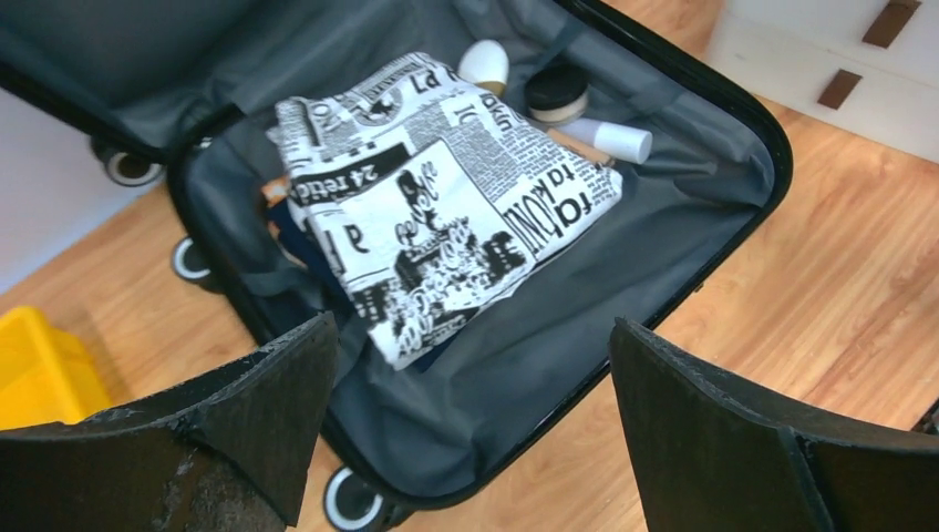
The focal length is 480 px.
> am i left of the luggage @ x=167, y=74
Nope
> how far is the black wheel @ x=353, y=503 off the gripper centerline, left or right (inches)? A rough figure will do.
4 in to the left, roughly.
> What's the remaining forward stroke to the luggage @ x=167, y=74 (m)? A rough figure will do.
Looks like 0.33 m.
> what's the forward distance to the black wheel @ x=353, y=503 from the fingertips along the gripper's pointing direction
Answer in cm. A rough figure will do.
1 cm or so.
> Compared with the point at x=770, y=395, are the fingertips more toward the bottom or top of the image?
The fingertips are nearer the top of the image than the point at x=770, y=395.
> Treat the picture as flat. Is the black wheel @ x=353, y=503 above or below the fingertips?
In the picture, the black wheel @ x=353, y=503 is below the fingertips.
